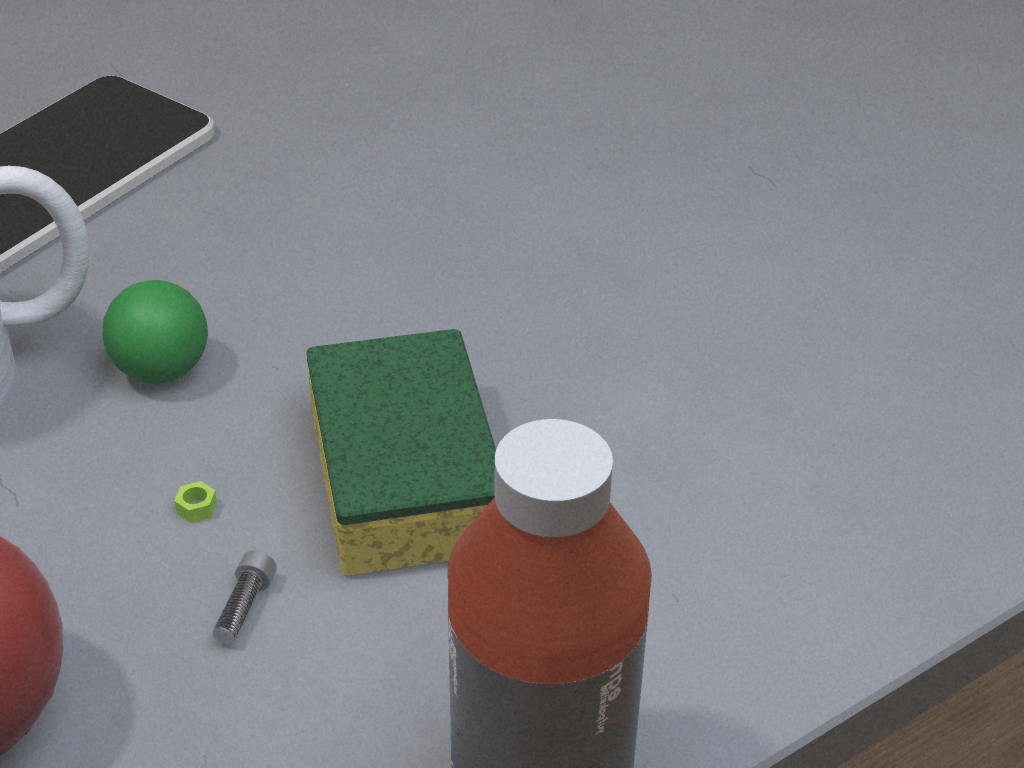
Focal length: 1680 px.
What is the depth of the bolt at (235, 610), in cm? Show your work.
Real size ~ 3.5 cm
Edge pixels: (220, 641), (264, 553)
Apparent size = sqrt((264 - 220)**2 + (641 - 553)**2) = 98 px
Distance = focal length * real size / apparent size = 1680 * 3.5 / 98 = 60.0 cm
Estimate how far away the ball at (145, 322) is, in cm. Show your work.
Real size ~ 3.9 cm
Edge pixels: (118, 294), (191, 368)
Apparent size = sqrt((191 - 118)**2 + (368 - 294)**2) = 104 px
Distance = focal length * real size / apparent size = 1680 * 3.9 / 104 = 63.0 cm
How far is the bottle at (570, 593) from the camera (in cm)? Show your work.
Real size ~ 5.3 cm
Edge pixels: (448, 593), (649, 593)
Apparent size = 649 - 448 = 201 px
Distance = focal length * real size / apparent size = 1680 * 5.3 / 201 = 44.3 cm
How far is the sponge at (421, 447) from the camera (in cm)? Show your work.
Real size ~ 6.0 cm
Edge pixels: (321, 462), (492, 437)
Apparent size = sqrt((492 - 321)**2 + (462 - 437)**2) = 173 px
Distance = focal length * real size / apparent size = 1680 * 6.0 / 173 = 58.3 cm
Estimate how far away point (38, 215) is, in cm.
72.5
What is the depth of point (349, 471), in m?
0.575
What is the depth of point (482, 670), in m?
0.450
